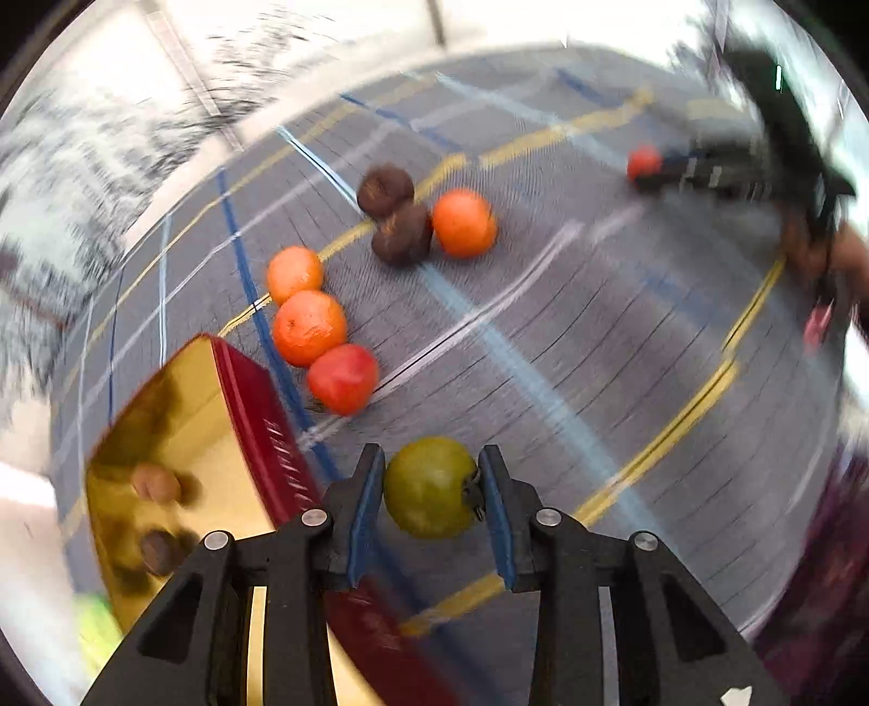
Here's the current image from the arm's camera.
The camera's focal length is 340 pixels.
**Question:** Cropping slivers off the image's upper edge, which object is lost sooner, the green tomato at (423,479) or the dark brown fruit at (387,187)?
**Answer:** the dark brown fruit

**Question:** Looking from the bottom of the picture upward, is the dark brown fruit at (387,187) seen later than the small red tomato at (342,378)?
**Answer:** yes

